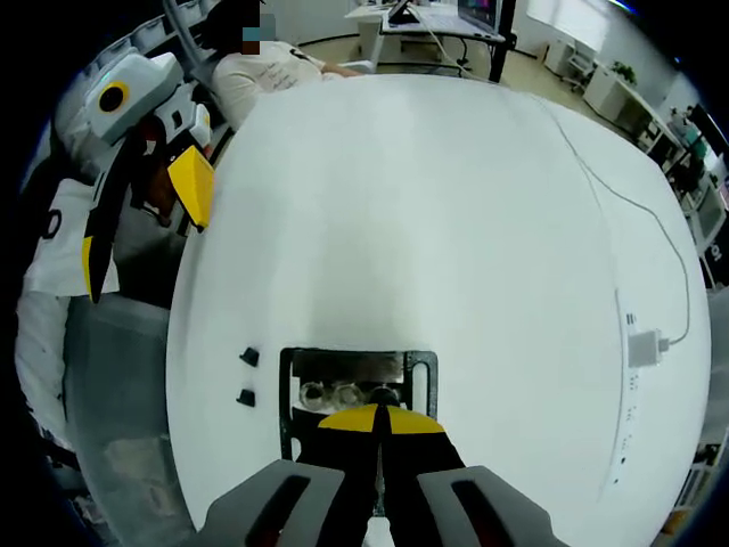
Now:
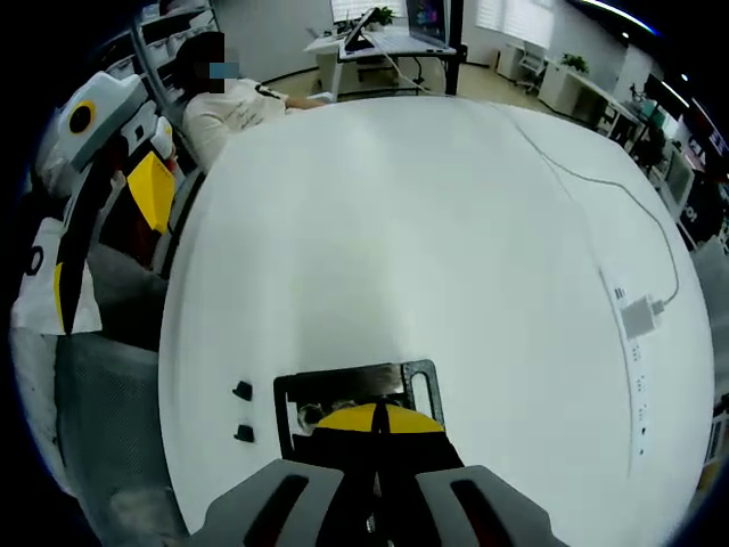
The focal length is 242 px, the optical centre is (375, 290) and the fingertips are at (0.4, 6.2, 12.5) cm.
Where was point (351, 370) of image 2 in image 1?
[355, 354]
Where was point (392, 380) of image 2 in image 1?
[394, 369]
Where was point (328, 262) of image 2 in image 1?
[347, 240]
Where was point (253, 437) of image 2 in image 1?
[255, 402]
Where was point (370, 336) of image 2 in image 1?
[380, 320]
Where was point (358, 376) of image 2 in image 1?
[361, 361]
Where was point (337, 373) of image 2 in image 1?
[342, 354]
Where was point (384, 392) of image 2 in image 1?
[385, 380]
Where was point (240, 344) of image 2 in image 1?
[252, 311]
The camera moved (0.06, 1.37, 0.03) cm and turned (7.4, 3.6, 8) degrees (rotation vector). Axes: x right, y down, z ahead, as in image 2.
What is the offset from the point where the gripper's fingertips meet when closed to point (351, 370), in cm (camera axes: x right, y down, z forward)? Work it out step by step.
Same point in image 1: (355, 354)
Lens distortion: too large to triangulate
Depth ≈ 15.1 cm
Right of the camera ≈ -1.6 cm
Down from the camera ≈ 5.3 cm
From the fingertips = (right, down, depth) − fingertips = (-1.6, 5.3, 15.1) − (0.4, 6.2, 12.5) = (-2.0, -0.9, 2.6) cm
If I closed now, would that point be between the fingertips? no
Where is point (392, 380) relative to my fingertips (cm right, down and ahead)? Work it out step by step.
Same point in image 1: (394, 369)
Lens distortion: small
Corrected for the turn = (394, 369) rotated by (-7.4, -3.6, -8) degrees = (393, 402)
Disparity in y = 402 − 380 = 22 px
Pixels from centre = 402 − 290 = 112 px
Depth = (focal length × move down − pixels from centre × move ahead) / disparity = (242 × 1.37 − 112 × 0.03) / 22 = (331.54 − 3.36) / 22 = 328.18 / 22 = 14.9 cm
Right of the camera ≈ 1.1 cm
Down from the camera ≈ 5.9 cm
From the fingertips = (right, down, depth) − fingertips = (1.1, 5.9, 14.9) − (0.4, 6.2, 12.5) = (0.7, -0.3, 2.4) cm
If I closed now, would that point be between the fingertips? no
